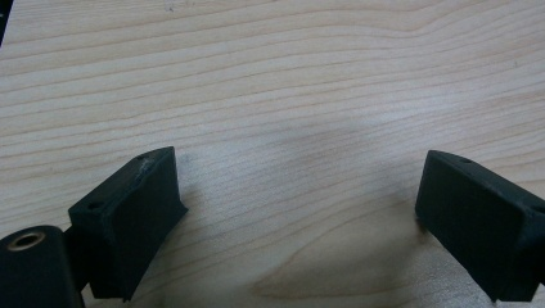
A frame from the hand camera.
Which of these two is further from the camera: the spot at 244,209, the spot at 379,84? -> the spot at 379,84
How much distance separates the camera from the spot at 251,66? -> 13.0 centimetres
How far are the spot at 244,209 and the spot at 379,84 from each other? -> 8.1 centimetres
